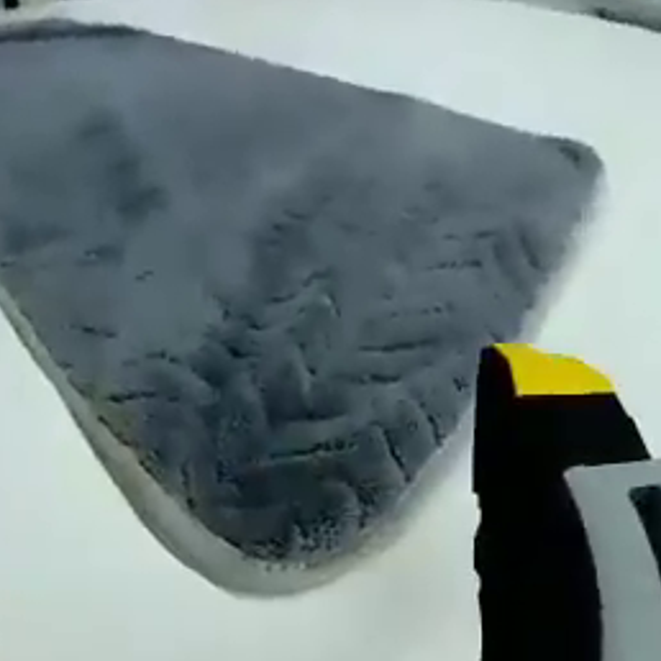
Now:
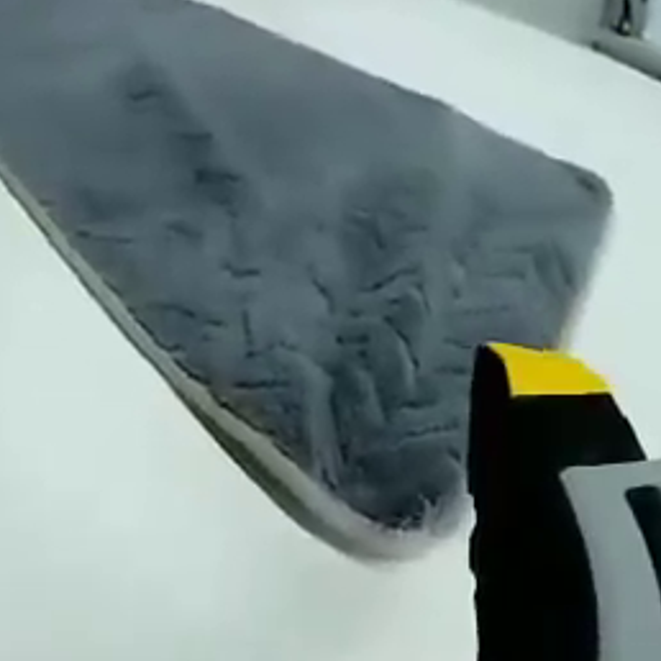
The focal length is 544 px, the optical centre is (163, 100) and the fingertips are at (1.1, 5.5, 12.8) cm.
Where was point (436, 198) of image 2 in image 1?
[384, 194]
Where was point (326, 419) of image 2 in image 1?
[200, 434]
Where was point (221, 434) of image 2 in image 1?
[99, 450]
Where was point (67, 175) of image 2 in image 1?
[5, 216]
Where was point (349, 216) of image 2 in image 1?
[275, 223]
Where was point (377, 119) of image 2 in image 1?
[332, 122]
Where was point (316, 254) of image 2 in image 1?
[229, 266]
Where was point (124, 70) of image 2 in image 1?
[77, 111]
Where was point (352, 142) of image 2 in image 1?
[297, 149]
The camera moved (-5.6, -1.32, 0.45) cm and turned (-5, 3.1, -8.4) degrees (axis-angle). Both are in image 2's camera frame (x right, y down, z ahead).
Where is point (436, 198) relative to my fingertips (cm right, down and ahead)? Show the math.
Same point in image 1: (384, 194)
Lens distortion: too large to triangulate
Depth ≈ 25.8 cm
Right of the camera ≈ 14.4 cm
Down from the camera ≈ 5.2 cm
From the fingertips = (right, down, depth) - fingertips = (14.4, 5.2, 25.8) - (1.1, 5.5, 12.8) = (13.3, -0.3, 13.0) cm
If I closed now, would that point be between the fingertips? no
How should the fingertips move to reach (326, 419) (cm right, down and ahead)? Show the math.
Same point in image 1: (200, 434)
Lens distortion: too large to triangulate
Depth ≈ 13.7 cm
Right of the camera ≈ 4.9 cm
Down from the camera ≈ 9.5 cm
From the fingertips = (right, down, depth) - fingertips = (4.9, 9.5, 13.7) - (1.1, 5.5, 12.8) = (3.8, 4.0, 0.9) cm
If I closed now, would that point be between the fingertips? no
